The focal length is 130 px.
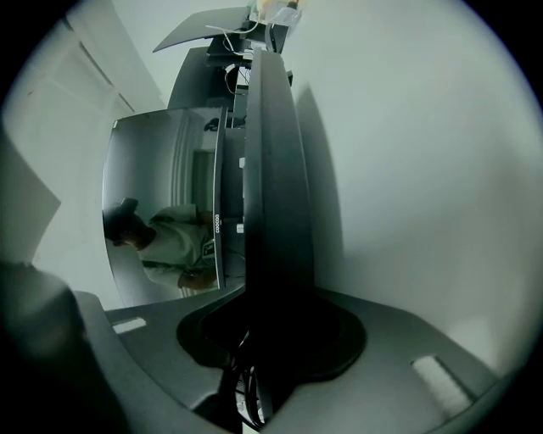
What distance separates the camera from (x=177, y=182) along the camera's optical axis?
89.55 inches

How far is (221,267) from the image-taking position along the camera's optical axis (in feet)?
1.002

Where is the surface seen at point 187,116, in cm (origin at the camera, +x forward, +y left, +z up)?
(212.6, 189.4, 233.6)

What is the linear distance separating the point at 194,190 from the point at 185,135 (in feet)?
4.173

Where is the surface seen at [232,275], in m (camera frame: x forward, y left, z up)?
(0.364, 0.118, -0.172)

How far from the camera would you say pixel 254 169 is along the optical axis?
0.081 meters

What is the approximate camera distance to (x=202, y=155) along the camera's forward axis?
92.70 inches

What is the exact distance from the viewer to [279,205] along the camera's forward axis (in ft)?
0.266

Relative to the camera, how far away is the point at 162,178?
2.161 meters

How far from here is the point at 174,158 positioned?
2177 mm

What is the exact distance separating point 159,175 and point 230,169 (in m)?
2.954

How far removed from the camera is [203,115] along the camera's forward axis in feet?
7.248

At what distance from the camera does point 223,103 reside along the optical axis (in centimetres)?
26.1

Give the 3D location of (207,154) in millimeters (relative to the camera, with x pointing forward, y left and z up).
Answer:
(2388, 1362, 1379)

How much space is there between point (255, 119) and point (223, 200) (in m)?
0.325
